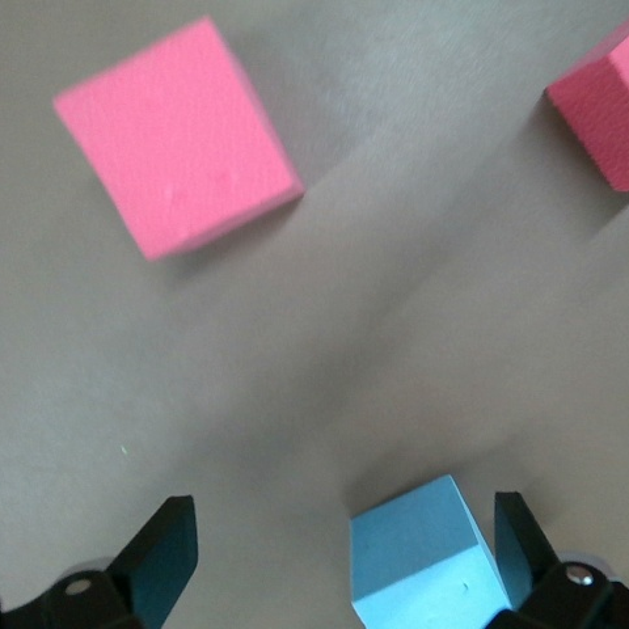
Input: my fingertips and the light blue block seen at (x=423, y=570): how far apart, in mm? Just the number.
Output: 80
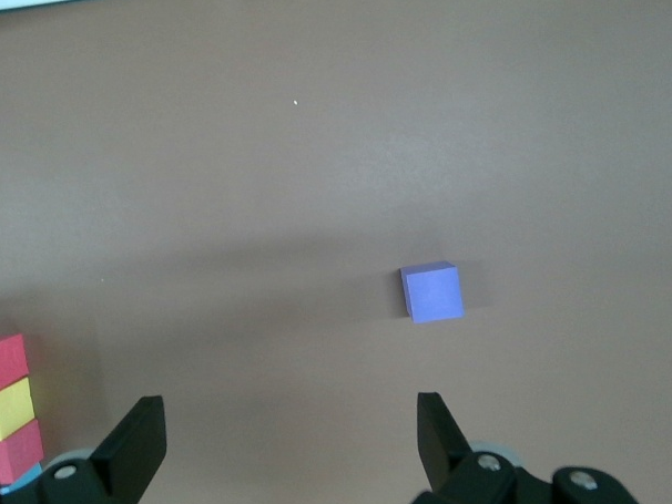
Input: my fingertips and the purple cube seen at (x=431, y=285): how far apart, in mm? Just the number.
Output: 369
